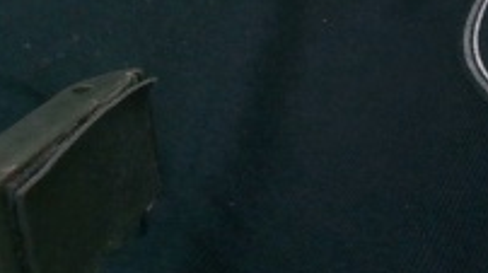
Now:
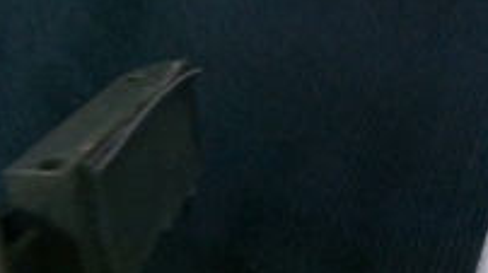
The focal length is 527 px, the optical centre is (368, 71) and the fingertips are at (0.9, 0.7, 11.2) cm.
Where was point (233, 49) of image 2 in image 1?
[341, 176]
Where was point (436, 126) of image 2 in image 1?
out of view
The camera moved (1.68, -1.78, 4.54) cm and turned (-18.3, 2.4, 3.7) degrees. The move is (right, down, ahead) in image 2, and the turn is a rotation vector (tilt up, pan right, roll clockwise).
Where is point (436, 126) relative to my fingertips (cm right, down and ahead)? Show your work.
In image 1: out of view, so can't triangulate
Estimated depth ≈ 13.1 cm
Right of the camera = (x - centre x) * depth / focal length = (436 - 368) * 13.1 / 527 = 1.7 cm
Down from the camera = (y - centre y) * depth / focal length = (126 - 71) * 13.1 / 527 = 1.4 cm
From the fingertips = (right, down, depth) - fingertips = (1.7, 1.4, 13.1) - (0.9, 0.7, 11.2) = (0.8, 0.7, 1.9) cm
Would the fingertips close on that exact spot? no
